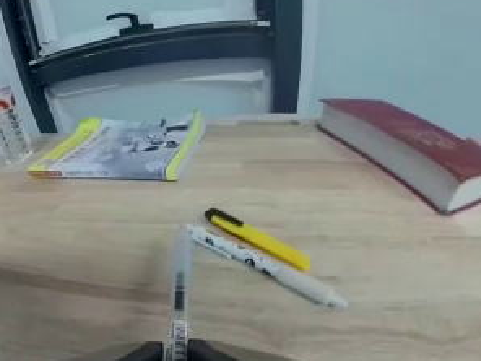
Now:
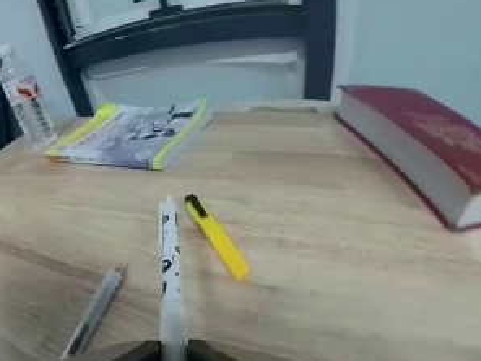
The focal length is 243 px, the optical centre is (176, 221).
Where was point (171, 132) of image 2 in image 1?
[173, 144]
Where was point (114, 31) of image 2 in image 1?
[83, 48]
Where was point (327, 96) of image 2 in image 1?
[294, 110]
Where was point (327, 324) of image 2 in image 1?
[385, 300]
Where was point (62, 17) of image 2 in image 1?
[28, 32]
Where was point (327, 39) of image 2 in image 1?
[294, 59]
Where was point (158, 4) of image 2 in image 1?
[129, 22]
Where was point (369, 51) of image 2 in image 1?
[331, 67]
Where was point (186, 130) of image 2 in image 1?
[187, 142]
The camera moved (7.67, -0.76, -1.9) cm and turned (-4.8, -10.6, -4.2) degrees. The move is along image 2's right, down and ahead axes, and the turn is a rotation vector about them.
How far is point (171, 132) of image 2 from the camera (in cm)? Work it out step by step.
Same point in image 1: (173, 144)
Lens distortion: small
Without the rotation = (173, 144) rotated by (4.8, 10.6, 4.2) degrees = (226, 121)
Parallax in x = 226 − 171 = 55 px
Pixels from centre = 226 − 176 = 50 px
Depth = (focal length × move right − pixels from centre × move ahead) / parallax = (243 × 7.67 − 50 × (-1.9)) / 55 = (1863.81 − (-95)) / 55 = 1958.81 / 55 = 35.6 cm
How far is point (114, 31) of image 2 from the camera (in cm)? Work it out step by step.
Same point in image 1: (83, 48)
Lens distortion: too large to triangulate
Depth ≈ 72.4 cm
